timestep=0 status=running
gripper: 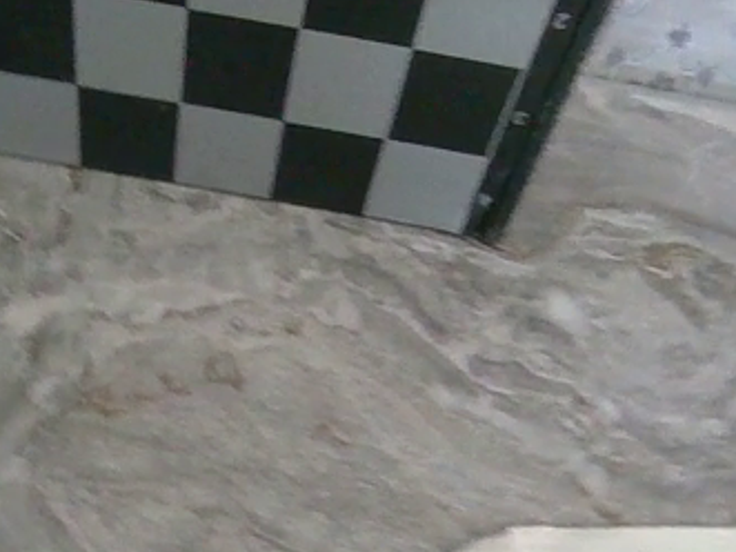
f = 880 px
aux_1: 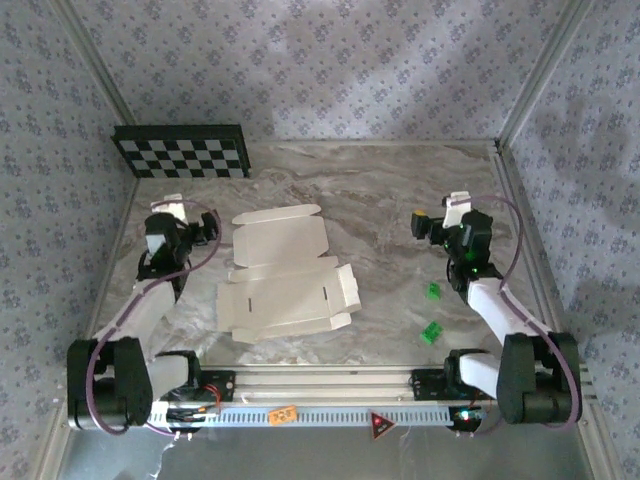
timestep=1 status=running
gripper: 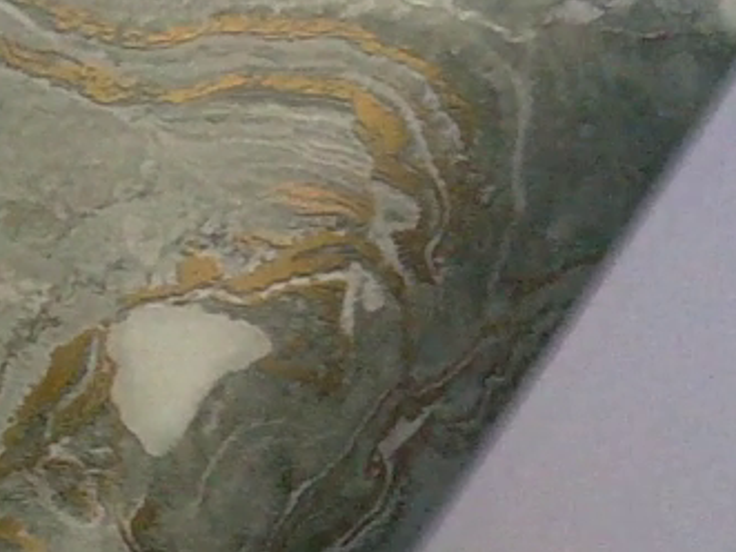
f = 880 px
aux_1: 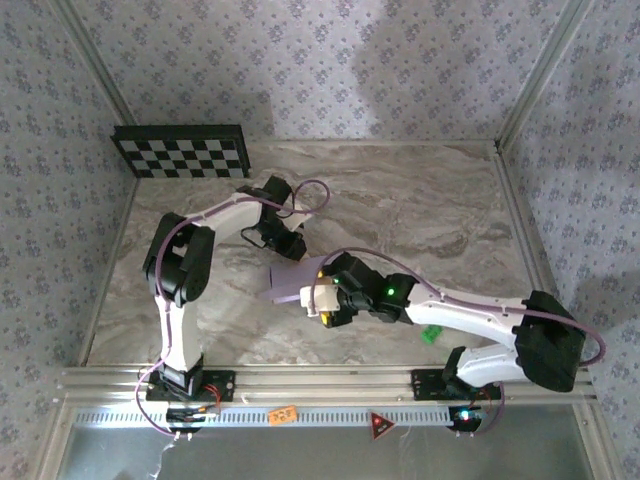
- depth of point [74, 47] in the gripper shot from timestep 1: 97 mm.
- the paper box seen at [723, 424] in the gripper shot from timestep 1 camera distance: 97 mm.
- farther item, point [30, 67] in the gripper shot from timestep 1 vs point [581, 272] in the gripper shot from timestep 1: Point [581, 272] in the gripper shot from timestep 1.
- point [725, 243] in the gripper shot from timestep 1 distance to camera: 101 mm.
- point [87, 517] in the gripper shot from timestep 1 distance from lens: 106 mm.
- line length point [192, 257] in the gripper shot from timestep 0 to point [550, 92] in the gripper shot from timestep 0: 145 mm.
